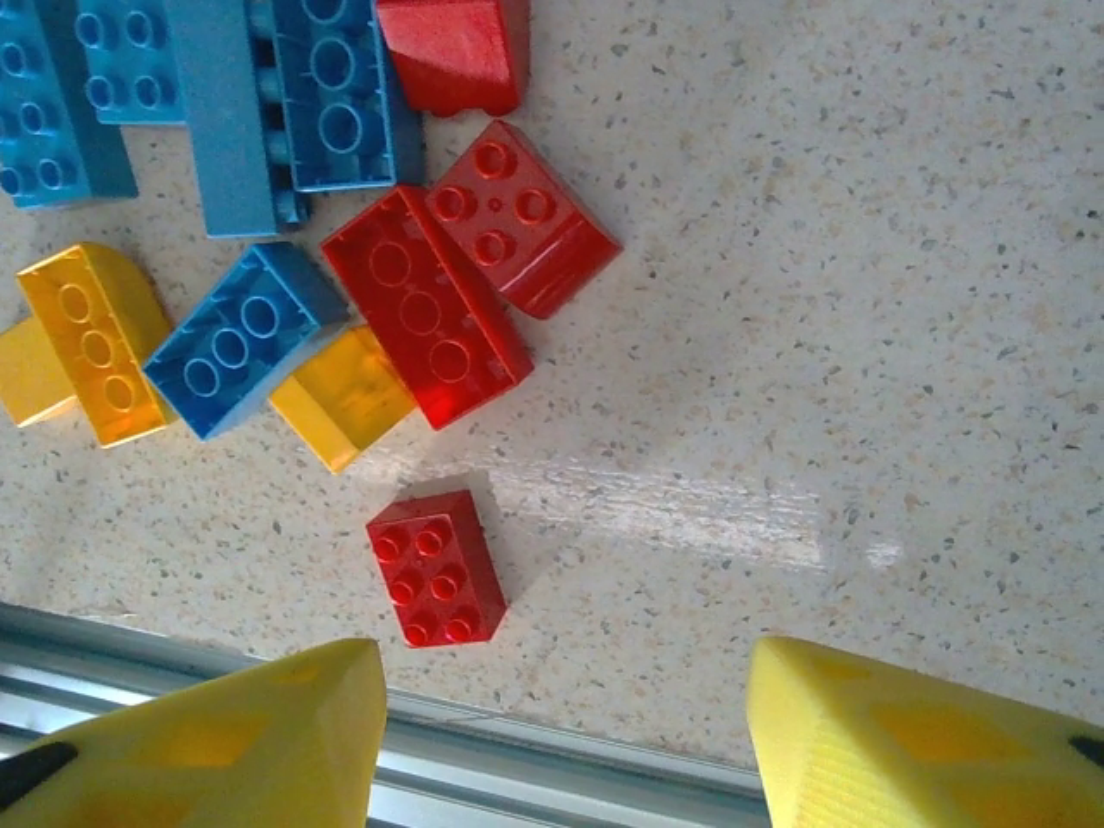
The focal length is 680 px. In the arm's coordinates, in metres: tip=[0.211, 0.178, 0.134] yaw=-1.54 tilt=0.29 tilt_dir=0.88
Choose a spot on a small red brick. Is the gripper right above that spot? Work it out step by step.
Small red brick: at (435, 566)
Spot straight below the gripper: (651, 427)
Offset right in the image ≈ -0.067 m
Offset up in the image ≈ -0.046 m
Image right, in the arm's axes = (cos(yaw), sin(yaw)) = (cos(-1.54), sin(-1.54)) = (0.031, -1.000)
Image up, in the arm's axes = (-sin(yaw), cos(yaw)) = (1.000, 0.031)
Move = offset right × image right + offset up × image up = -0.067 × (0.031, -1.000) + (-0.046) × (1.000, 0.031) = (-0.048, 0.066) m
New position = tip + move = (0.211, 0.178) + (-0.048, 0.066) = (0.163, 0.244) m
Distance to move = √((-0.048)² + 0.066²) = 0.082 m
Lined up (within 0.02 m)? 0.082 ≥ 0.02, so no
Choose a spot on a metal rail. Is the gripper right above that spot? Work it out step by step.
Metal rail: at (520, 778)
Spot straight below the gripper: (651, 427)
Offset right in the image ≈ -0.049 m
Offset up in the image ≈ -0.150 m
Image right, in the arm's axes = (cos(yaw), sin(yaw)) = (cos(-1.54), sin(-1.54)) = (0.031, -1.000)
Image up, in the arm's axes = (-sin(yaw), cos(yaw)) = (1.000, 0.031)
Move = offset right × image right + offset up × image up = -0.049 × (0.031, -1.000) + (-0.150) × (1.000, 0.031) = (-0.152, 0.044) m
New position = tip + move = (0.211, 0.178) + (-0.152, 0.044) = (0.059, 0.222) m
Distance to move = √((-0.152)² + 0.044²) = 0.158 m
Lined up (within 0.02 m)? 0.158 ≥ 0.02, so no
